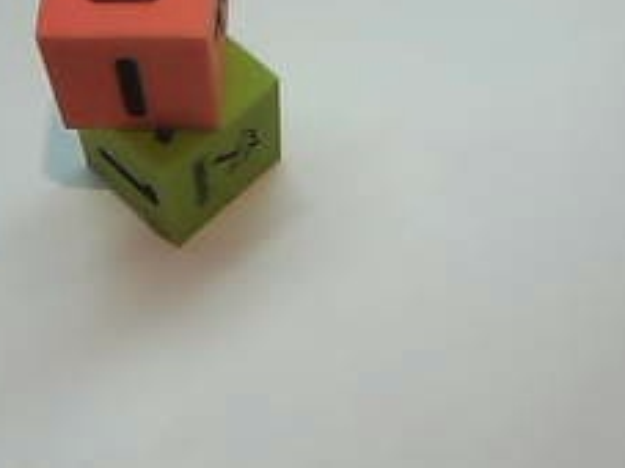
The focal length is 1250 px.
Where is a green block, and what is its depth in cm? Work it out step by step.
Position in the image: (174, 180)
Edge pixels: (121, 196), (266, 69)
Size in pixels = sqrt((266 - 121)^2 + (196 - 69)^2) = 193 px
Real size ≈ 6.8 cm
Depth = focal length * real size / size in pixels = 1250 * 6.8 / 193 = 44.0 cm
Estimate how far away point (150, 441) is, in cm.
40.4
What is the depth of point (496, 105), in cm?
45.9
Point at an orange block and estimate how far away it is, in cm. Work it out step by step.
Position in the image: (130, 23)
Edge pixels: (39, 13), (224, 13)
Size in pixels = 224 - 39 = 185 px
Real size ≈ 5.4 cm
Depth = focal length * real size / size in pixels = 1250 * 5.4 / 185 = 36.5 cm
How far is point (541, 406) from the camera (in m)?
0.40
